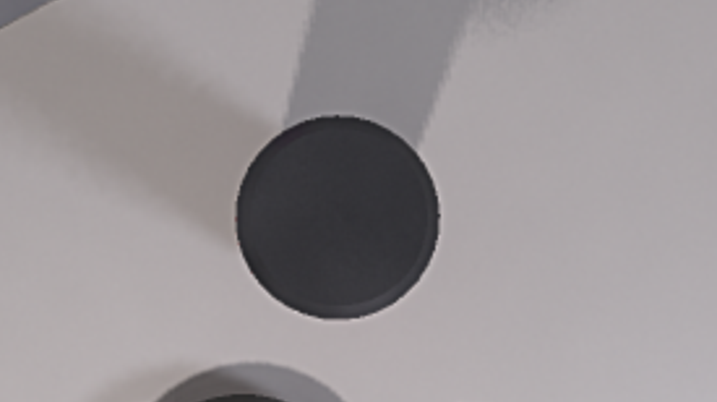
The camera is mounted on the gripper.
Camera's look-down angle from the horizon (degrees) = 84
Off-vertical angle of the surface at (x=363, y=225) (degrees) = 90
